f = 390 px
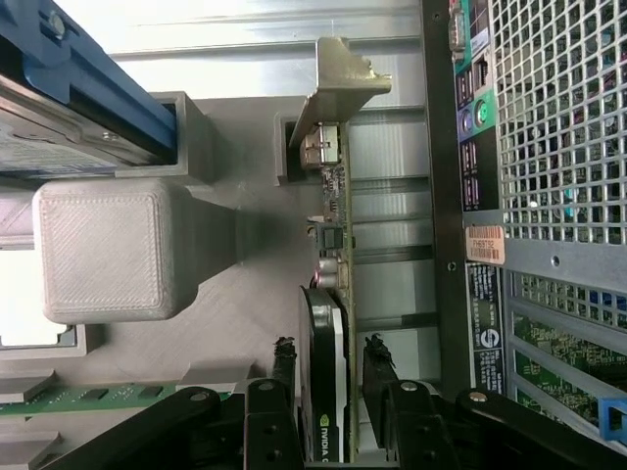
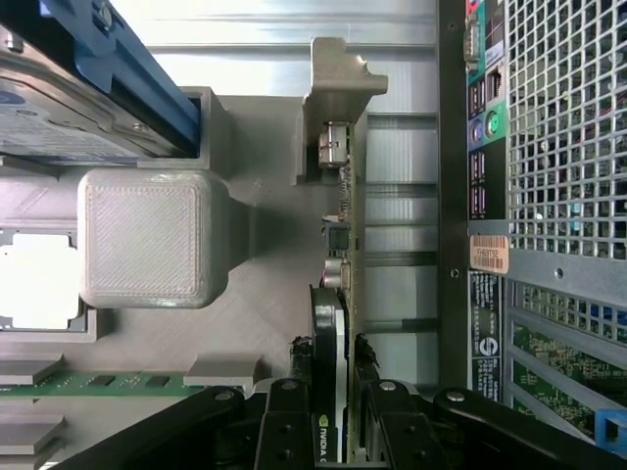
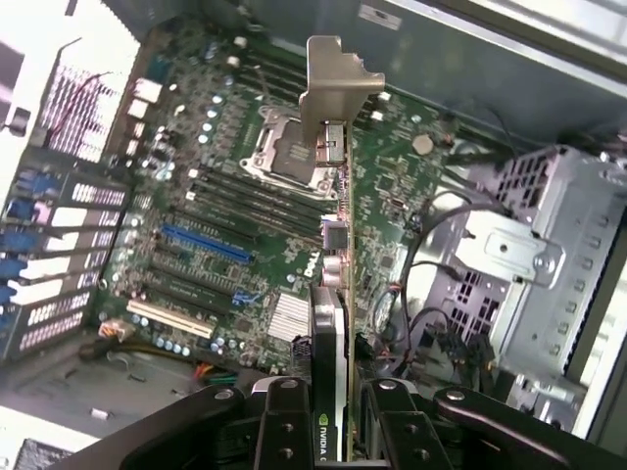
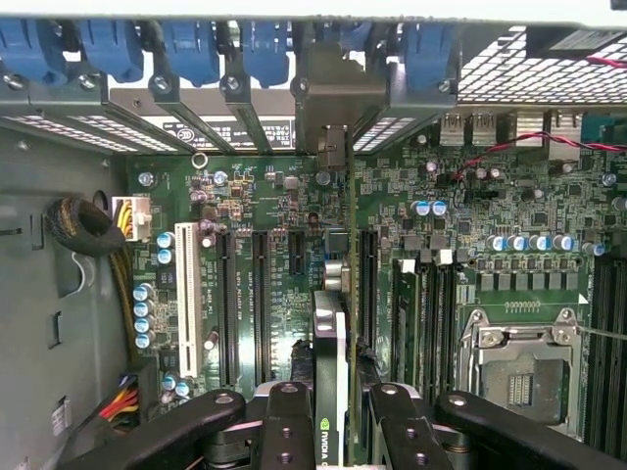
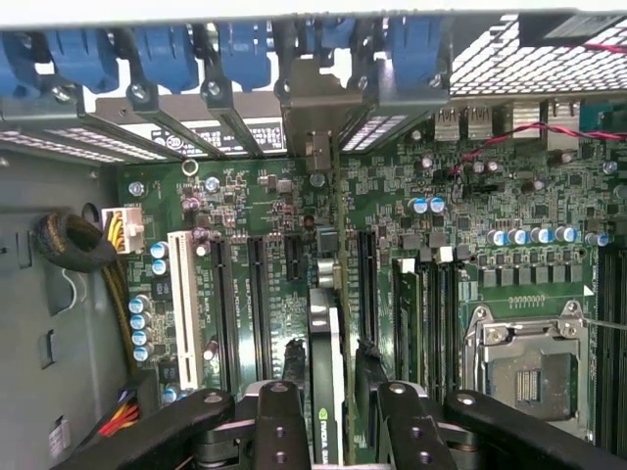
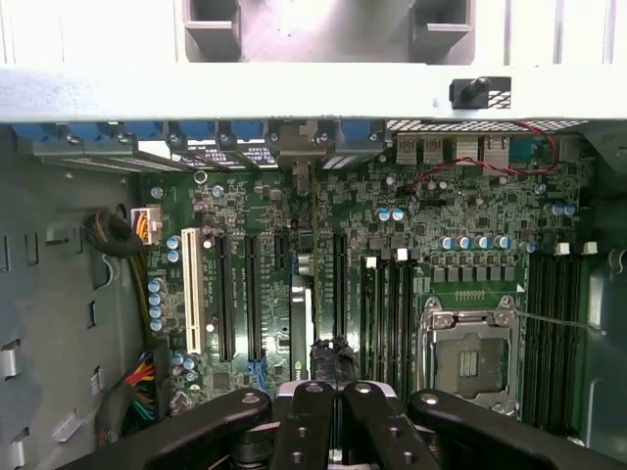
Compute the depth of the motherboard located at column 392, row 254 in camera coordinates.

~267mm

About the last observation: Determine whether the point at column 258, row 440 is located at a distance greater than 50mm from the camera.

Yep

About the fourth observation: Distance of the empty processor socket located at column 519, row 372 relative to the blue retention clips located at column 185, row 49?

~247mm

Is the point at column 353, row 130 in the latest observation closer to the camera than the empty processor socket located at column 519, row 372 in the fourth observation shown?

Yep

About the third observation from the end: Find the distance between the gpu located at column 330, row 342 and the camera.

~129mm

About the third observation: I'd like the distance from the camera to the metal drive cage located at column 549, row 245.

~315mm

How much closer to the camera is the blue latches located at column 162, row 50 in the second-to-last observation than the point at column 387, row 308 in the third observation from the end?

138mm

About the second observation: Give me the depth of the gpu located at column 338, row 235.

~152mm

